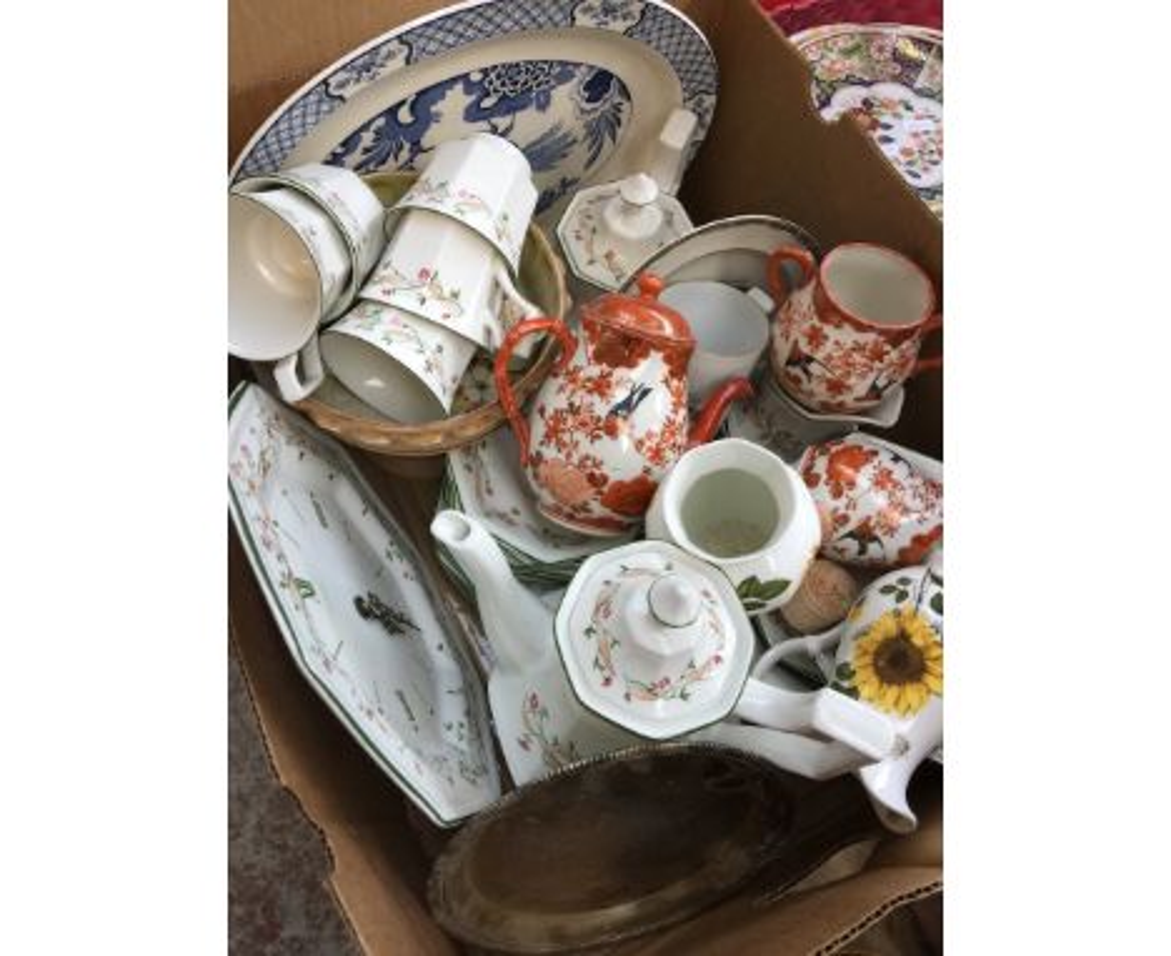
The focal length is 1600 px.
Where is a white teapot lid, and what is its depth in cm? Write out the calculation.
Pixel: (654, 639)
Edges: (581, 566), (729, 711)
Size in the image = sqrt((729 - 581)^2 + (711 - 566)^2) = 207 px
Real size: about 10.0 cm
Distance from the camera = focal length * real size / size in the image = 1600 * 10.0 / 207 = 77.3 cm
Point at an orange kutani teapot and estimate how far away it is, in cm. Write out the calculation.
Pixel: (609, 409)
Edges: (566, 526), (659, 279)
Size in the image = sqrt((659 - 566)^2 + (526 - 279)^2) = 264 px
Real size: about 14.3 cm
Distance from the camera = focal length * real size / size in the image = 1600 * 14.3 / 264 = 86.7 cm
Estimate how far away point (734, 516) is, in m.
0.879
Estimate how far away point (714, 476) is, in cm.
87.0
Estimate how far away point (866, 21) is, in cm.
113.7
